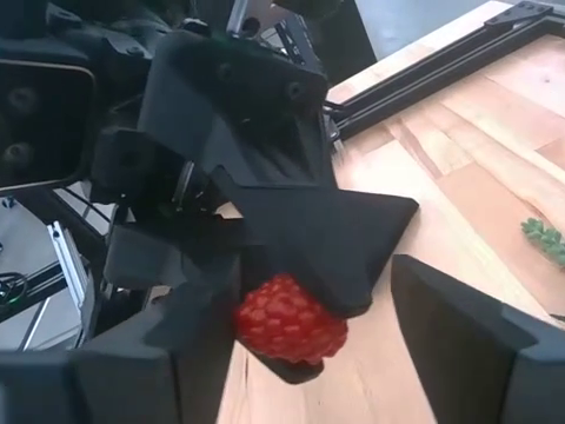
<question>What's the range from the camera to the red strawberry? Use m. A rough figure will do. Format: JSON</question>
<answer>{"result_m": 0.09}</answer>
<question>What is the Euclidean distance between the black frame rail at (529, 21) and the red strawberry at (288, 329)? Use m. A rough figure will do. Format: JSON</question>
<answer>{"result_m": 0.58}</answer>
